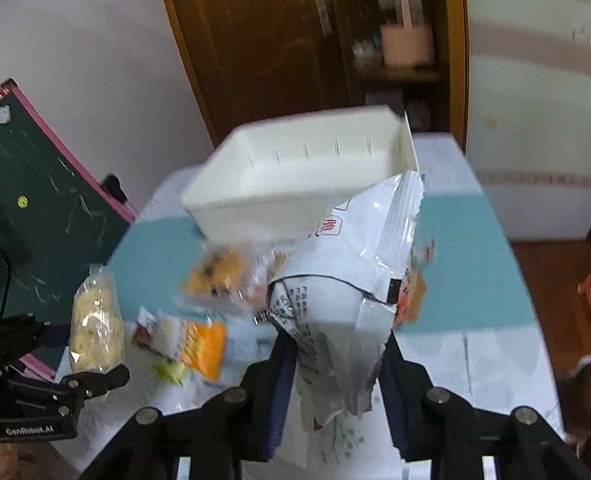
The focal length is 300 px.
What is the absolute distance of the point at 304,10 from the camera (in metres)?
1.132

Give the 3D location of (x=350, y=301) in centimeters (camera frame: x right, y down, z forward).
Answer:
(1.7, 1.9, 9.0)

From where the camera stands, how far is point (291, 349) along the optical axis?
10.0 centimetres

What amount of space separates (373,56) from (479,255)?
1.098 m

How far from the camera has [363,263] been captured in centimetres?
9.5

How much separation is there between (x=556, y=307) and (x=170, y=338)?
48.10 inches

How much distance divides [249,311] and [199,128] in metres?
1.571

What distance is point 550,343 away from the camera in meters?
0.714

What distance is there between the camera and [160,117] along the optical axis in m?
1.296

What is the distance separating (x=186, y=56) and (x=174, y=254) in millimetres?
1444

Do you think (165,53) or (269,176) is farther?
(165,53)

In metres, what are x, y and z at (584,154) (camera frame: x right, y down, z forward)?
(1.038, -0.349, 0.687)

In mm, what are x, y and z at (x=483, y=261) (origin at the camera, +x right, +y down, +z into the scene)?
(219, 23, 304)

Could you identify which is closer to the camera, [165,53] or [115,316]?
[115,316]

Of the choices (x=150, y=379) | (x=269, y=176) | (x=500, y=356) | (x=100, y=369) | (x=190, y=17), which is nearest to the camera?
(x=100, y=369)

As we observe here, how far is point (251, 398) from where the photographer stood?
0.234 ft

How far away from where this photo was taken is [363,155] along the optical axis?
0.528 m

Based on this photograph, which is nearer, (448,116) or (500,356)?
(500,356)

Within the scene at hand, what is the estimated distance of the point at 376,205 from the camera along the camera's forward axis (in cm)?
10.7

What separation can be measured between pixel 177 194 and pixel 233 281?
0.373m

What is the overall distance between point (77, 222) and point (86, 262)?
11.1 centimetres

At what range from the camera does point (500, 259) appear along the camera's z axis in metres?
0.297

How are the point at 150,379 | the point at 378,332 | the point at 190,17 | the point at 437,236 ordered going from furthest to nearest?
the point at 190,17, the point at 437,236, the point at 150,379, the point at 378,332
